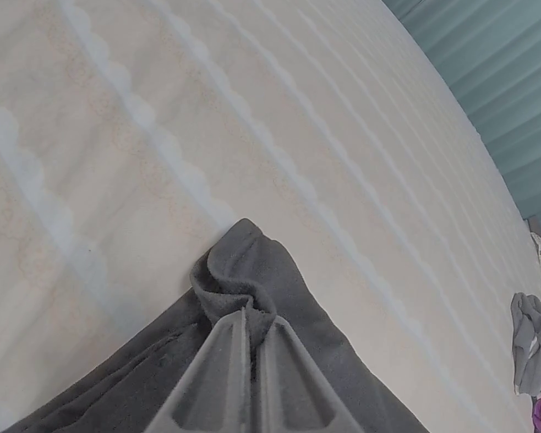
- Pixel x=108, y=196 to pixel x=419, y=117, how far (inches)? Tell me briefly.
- I get 22 in.
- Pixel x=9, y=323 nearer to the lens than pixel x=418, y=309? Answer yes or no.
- Yes.
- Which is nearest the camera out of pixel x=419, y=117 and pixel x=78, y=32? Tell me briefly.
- pixel x=78, y=32
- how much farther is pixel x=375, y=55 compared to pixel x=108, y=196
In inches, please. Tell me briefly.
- Roughly 13 in farther from the camera.
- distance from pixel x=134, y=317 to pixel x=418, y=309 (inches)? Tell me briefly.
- My estimate is 10 in.
